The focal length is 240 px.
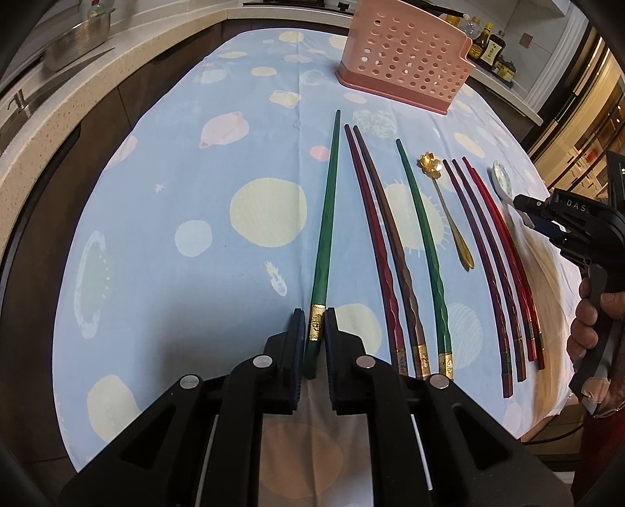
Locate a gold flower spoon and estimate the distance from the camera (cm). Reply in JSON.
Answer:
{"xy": [449, 211], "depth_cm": 18.7}

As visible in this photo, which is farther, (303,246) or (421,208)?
(421,208)

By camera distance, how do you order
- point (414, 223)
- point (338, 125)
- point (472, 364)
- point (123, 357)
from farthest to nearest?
point (338, 125)
point (414, 223)
point (472, 364)
point (123, 357)

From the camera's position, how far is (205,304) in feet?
0.39

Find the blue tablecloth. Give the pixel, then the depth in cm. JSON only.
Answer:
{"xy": [176, 195], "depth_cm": 14.4}

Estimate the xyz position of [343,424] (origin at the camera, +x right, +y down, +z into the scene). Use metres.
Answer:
(0.016, 0.090, 0.102)

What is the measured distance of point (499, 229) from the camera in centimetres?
19.3

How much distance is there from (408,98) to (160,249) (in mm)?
350

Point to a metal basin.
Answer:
[78, 39]

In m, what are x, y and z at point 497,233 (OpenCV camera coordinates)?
(0.188, -0.020, 0.192)

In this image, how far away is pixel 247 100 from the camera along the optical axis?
0.21 m

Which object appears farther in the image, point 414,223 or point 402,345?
point 414,223

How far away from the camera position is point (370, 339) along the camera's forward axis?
0.413ft

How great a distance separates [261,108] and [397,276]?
0.645 ft

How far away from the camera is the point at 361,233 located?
0.16 m

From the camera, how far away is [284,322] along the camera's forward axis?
0.12 meters

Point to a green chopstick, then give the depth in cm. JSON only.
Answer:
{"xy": [326, 226], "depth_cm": 15.3}

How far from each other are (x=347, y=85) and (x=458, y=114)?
0.22 metres

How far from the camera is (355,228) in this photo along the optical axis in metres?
0.16

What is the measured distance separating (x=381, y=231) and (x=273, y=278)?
7.8cm

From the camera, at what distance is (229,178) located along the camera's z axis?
0.16m
